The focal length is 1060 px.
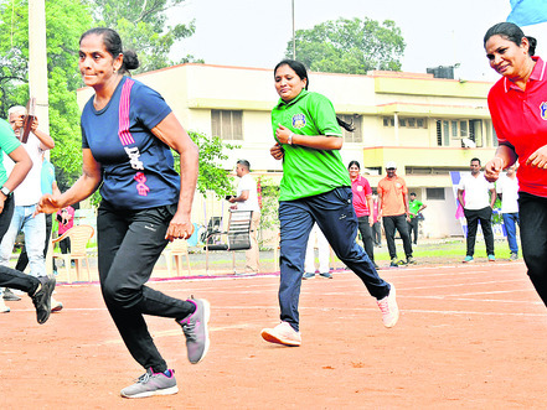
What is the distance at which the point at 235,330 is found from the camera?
8.64 m

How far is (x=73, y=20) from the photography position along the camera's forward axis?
51.7 metres

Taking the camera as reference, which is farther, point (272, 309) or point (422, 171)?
point (422, 171)

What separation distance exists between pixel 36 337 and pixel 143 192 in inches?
129

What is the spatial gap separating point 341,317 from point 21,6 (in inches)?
1762

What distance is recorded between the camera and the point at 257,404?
17.0 feet

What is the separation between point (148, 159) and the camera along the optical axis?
5.48 metres

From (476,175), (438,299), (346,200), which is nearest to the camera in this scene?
(346,200)

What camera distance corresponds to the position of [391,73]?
193 feet

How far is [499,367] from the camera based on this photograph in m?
6.28

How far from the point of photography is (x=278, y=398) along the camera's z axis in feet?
17.5

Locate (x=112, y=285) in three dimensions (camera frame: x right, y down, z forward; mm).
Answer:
(-811, 406, 5330)

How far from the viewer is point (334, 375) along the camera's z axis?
19.9ft

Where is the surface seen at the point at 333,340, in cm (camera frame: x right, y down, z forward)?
(44, 99, 783)

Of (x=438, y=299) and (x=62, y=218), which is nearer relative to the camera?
(x=438, y=299)

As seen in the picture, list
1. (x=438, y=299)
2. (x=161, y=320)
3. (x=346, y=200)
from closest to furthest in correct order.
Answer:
(x=346, y=200)
(x=161, y=320)
(x=438, y=299)

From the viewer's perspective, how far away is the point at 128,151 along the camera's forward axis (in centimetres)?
543

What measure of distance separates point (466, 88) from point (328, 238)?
182 ft

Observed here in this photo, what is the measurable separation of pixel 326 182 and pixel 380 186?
1243 cm

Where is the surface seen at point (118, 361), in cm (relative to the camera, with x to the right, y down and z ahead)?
(-100, 101, 686)

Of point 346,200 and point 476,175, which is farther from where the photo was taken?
point 476,175

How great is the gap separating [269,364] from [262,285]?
27.2ft

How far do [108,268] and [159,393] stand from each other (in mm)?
701
